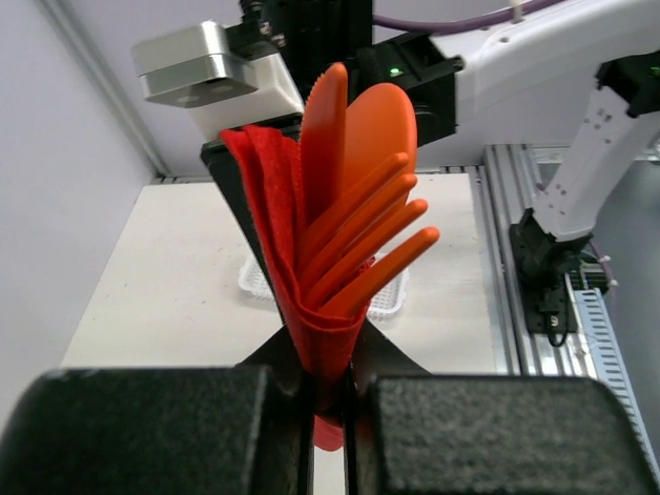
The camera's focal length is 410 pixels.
### How far apart are the point at 452,146 and the point at 69,270 in real space, point to point?
A. 41.4 cm B. 75.8 cm
B

### So how far away from us is the point at 469,428 in this picture?
A. 3.2 cm B. 1.8 cm
A

### Tell me the distance from the viewpoint to the point at 550,82.
A. 344.7 cm B. 156.8 cm C. 758.0 cm D. 71.3 cm
D

### How much distance separates the camera from the point at 151,314?
A. 118.4 cm B. 72.0 cm
B

### Estimate how far from the lens the point at 104,26 is.
A. 35.3 cm B. 70.6 cm
B

### How far away does the point at 155,276 sit from the point where this was shot?
A. 45.6 cm B. 129.5 cm C. 76.9 cm
C

